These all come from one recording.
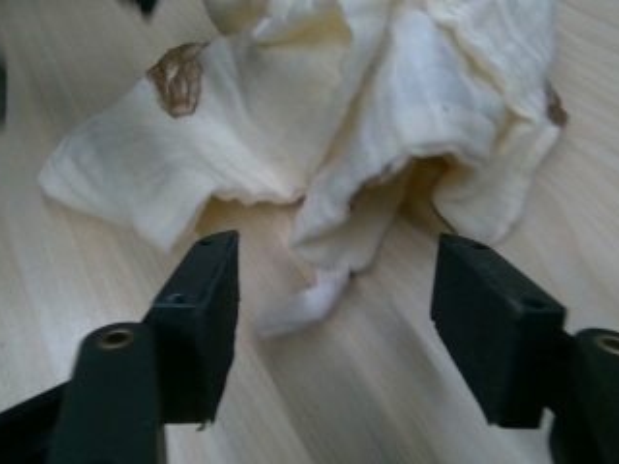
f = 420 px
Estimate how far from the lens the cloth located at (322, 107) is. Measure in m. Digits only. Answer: 0.101
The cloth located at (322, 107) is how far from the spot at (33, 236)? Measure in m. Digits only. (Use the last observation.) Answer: 0.112
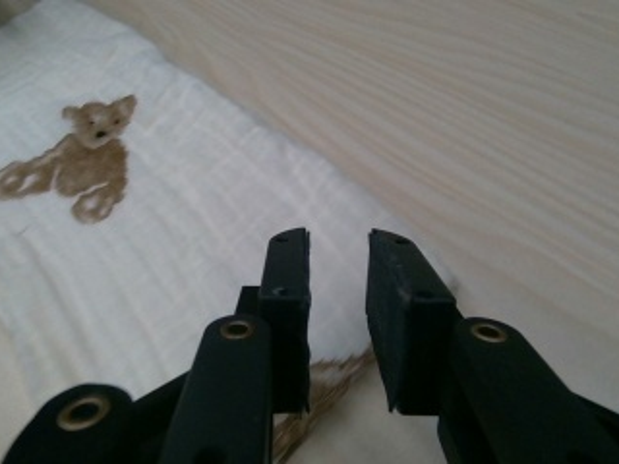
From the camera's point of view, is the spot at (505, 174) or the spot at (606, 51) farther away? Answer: spot at (606, 51)
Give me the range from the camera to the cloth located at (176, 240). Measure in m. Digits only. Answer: 0.176
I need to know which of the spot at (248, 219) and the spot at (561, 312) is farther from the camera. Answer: spot at (248, 219)
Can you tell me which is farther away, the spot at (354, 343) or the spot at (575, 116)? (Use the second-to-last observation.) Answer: spot at (575, 116)
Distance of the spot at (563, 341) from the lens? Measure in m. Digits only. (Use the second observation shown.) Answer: 0.147
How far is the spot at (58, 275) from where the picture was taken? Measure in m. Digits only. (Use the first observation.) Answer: 0.135
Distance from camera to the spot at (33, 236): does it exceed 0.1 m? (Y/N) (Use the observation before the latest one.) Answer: Y
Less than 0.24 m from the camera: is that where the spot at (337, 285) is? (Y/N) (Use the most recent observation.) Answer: Y
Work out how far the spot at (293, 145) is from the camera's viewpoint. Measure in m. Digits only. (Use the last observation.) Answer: 0.203
